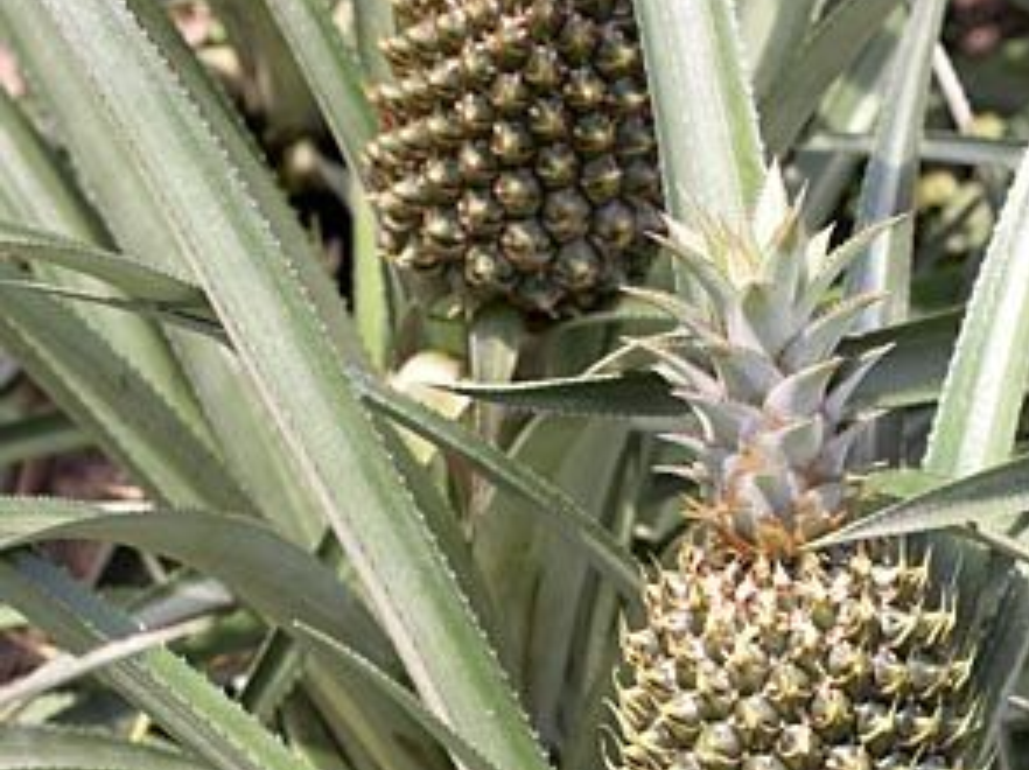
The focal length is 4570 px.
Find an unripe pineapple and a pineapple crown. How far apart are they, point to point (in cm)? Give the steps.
Unripe pineapple: pixel (796, 642), depth ~ 136.5 cm
Pineapple crown: pixel (768, 376), depth ~ 138.4 cm
Difference across the image ~ 8.1 cm
Depth difference = 138.4 - 136.5 = 1.9 cm
Straight-line distance = sqrt(difference across the image**2 + depth difference**2) = sqrt(8.1**2 + 1.9**2) = 8.3 cm
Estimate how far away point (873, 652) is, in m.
1.38
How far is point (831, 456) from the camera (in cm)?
139.6
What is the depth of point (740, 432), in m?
1.39
